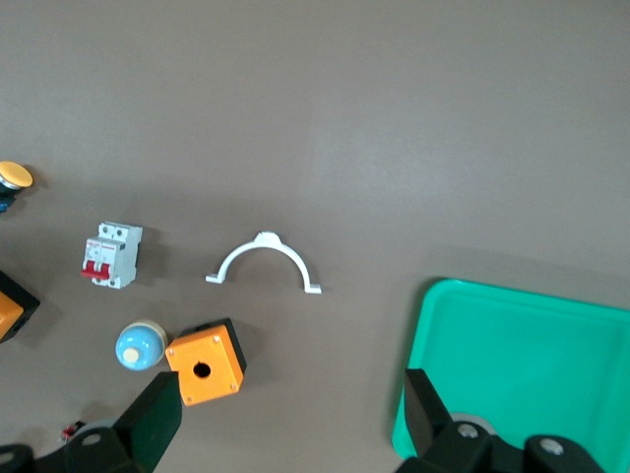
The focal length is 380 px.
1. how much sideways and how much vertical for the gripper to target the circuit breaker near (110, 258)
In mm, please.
230 mm to the left / 2 mm up
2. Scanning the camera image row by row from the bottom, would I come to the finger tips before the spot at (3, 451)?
no
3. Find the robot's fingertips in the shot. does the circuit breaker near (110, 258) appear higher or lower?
higher
